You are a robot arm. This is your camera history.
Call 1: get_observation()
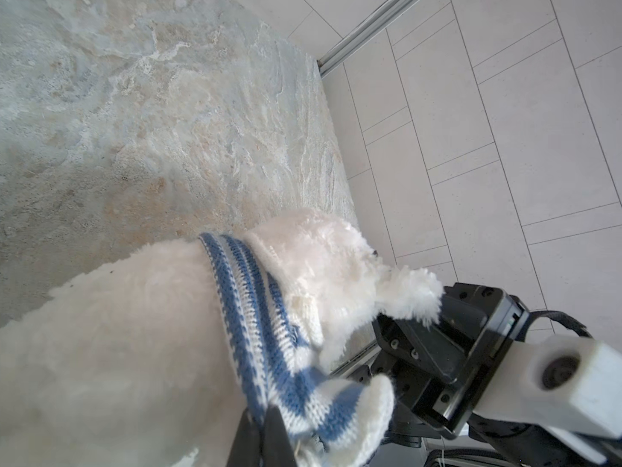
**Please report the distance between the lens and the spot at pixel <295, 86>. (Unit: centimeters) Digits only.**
70.5

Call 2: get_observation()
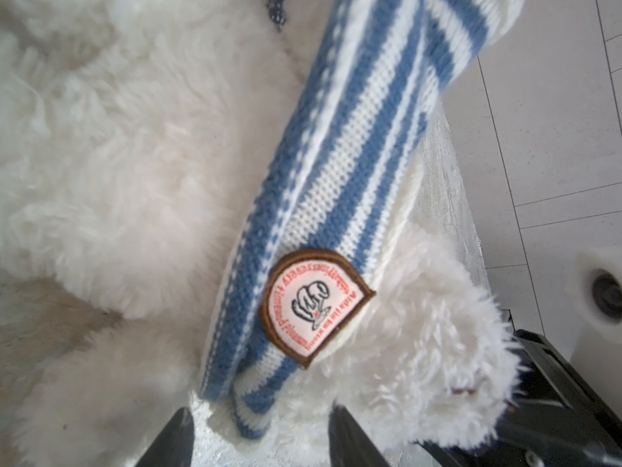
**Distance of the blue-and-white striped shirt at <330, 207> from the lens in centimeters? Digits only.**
7.8

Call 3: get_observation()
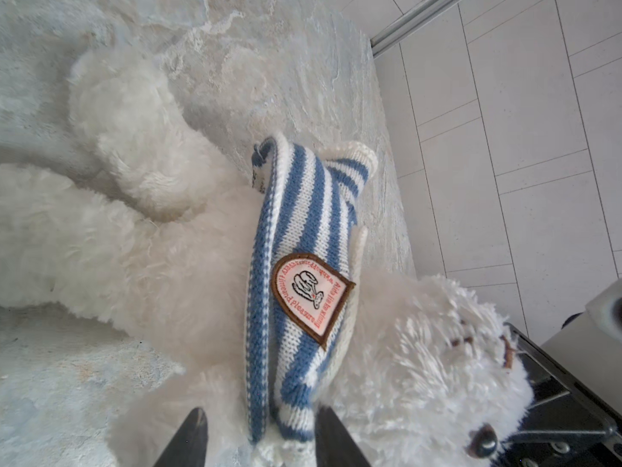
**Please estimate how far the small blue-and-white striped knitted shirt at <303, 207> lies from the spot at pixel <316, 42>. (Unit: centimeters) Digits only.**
48.7

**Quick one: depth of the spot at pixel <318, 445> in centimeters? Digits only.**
8.0

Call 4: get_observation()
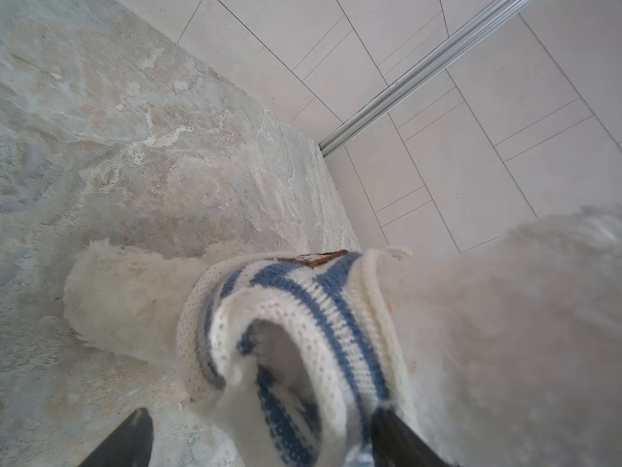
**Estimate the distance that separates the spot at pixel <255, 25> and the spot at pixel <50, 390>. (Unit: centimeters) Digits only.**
53.9

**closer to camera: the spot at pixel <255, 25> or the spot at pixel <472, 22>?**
spot at pixel <255, 25>

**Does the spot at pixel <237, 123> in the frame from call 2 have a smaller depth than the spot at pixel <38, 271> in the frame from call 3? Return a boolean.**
true

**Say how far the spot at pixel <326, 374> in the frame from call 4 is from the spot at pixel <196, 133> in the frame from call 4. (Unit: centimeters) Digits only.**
35.5

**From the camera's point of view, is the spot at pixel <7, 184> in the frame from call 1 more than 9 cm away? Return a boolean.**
true

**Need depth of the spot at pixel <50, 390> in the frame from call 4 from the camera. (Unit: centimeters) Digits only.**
13.3

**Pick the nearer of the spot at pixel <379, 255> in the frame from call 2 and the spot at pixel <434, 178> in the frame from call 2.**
spot at pixel <379, 255> in the frame from call 2

